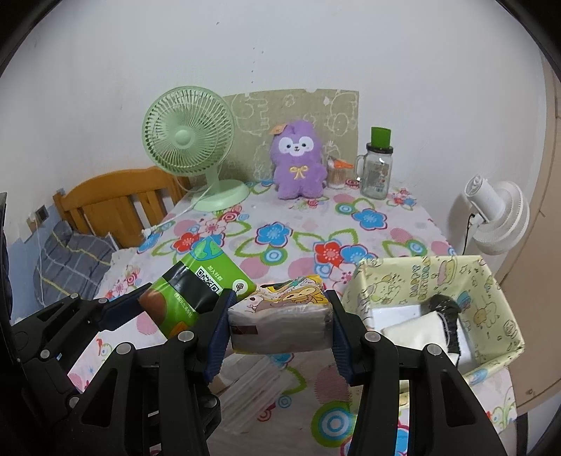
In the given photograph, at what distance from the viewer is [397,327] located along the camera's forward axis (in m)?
0.217

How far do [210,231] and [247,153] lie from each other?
0.307 meters

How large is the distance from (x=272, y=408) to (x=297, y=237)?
311 millimetres

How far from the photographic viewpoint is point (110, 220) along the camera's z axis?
777 millimetres

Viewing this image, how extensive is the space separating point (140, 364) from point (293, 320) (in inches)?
2.71

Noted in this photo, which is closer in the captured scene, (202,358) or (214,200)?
(202,358)

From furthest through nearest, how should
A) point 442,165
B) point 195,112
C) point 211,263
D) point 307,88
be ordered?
point 442,165 > point 307,88 > point 195,112 > point 211,263

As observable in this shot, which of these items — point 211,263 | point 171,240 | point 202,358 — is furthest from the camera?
point 171,240

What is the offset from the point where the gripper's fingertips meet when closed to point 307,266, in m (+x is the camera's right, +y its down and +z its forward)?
(0.047, 0.007, 0.235)

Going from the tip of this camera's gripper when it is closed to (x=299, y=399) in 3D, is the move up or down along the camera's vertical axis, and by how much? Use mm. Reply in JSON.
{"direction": "down", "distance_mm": 143}

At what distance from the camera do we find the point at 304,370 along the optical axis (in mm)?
224

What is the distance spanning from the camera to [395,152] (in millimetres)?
581

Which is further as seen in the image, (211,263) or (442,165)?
(442,165)

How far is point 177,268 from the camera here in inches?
5.29

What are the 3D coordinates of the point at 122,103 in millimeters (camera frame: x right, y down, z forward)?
(-565, -494, 504)

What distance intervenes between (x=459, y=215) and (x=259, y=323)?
3.207 feet

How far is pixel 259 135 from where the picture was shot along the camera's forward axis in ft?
1.966

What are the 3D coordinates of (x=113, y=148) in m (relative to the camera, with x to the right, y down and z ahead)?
(-0.652, -0.362, 0.610)

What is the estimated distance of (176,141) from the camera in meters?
0.387

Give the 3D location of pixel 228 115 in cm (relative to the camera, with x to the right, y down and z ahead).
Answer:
(-10.6, -26.5, 39.5)

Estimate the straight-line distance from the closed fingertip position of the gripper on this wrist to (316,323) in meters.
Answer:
0.042

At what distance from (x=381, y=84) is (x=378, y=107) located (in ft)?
0.263

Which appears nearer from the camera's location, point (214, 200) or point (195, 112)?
point (195, 112)

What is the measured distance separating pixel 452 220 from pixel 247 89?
3.014 feet

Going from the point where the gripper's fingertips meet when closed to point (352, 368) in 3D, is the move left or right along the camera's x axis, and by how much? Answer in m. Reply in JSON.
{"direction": "right", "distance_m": 0.025}

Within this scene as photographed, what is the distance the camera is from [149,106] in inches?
20.73

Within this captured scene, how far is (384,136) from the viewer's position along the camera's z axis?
0.438 m
